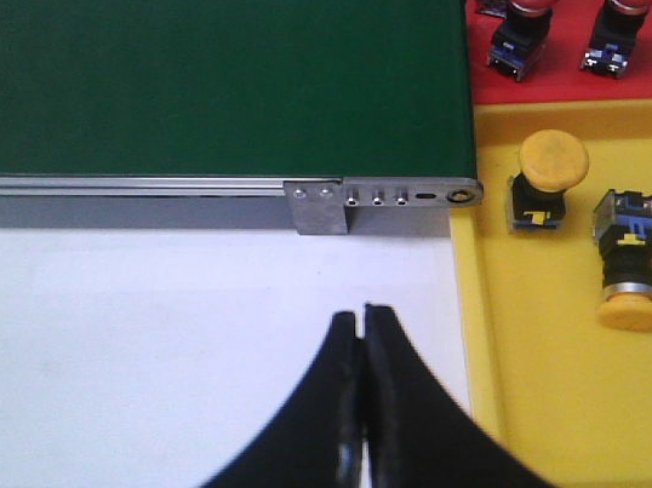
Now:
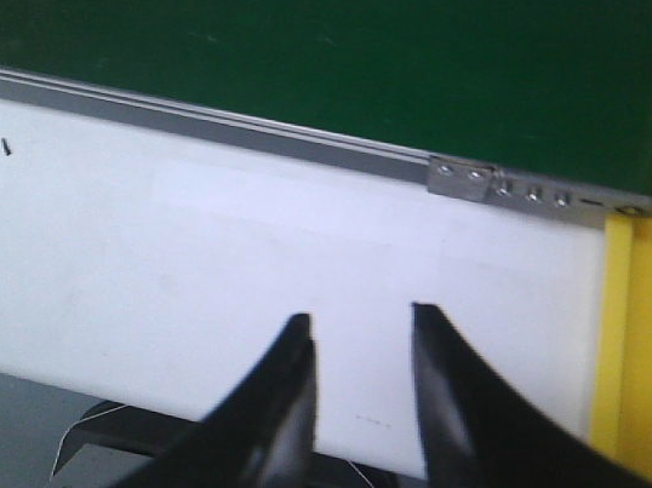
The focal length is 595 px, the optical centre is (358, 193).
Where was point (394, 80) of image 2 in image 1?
[242, 127]
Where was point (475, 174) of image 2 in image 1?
[325, 191]
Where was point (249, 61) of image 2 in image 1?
[111, 132]
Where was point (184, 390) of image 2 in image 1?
[74, 473]
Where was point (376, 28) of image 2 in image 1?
[222, 91]
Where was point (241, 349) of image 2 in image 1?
[132, 417]
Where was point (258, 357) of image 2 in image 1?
[150, 422]
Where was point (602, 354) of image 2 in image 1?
[470, 332]
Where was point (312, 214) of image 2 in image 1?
[193, 275]
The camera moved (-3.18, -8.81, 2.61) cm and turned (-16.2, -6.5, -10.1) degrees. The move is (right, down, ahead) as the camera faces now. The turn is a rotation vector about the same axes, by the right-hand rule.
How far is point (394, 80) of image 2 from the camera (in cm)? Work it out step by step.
Match in image 1: (242, 127)
Lens distortion: small
Corrected for the turn = (242, 127) rotated by (16.2, 6.5, 10.1) degrees = (334, -66)
Parallax in y = -66 − 80 = -146 px
Pixels from centre = -66 − 193 = -259 px
Depth = (focal length × move down − pixels from centre × move ahead) ÷ parallax = (595 × (-8.81) − (-259) × 2.61) ÷ (-146) = (-5241.95 − (-675.99)) ÷ (-146) = -4565.96 ÷ (-146) = 31.3 cm
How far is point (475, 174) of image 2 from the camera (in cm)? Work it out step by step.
Match in image 1: (325, 191)
Lens distortion: small
Corrected for the turn = (325, 191) rotated by (16.2, 6.5, 10.1) degrees = (409, 19)
Parallax in y = 19 − 174 = -155 px
Pixels from centre = 19 − 193 = -174 px
Depth = (focal length × move down − pixels from centre × move ahead) ÷ parallax = (595 × (-8.81) − (-174) × 2.61) ÷ (-155) = (-5241.95 − (-454.14)) ÷ (-155) = -4787.81 ÷ (-155) = 30.9 cm
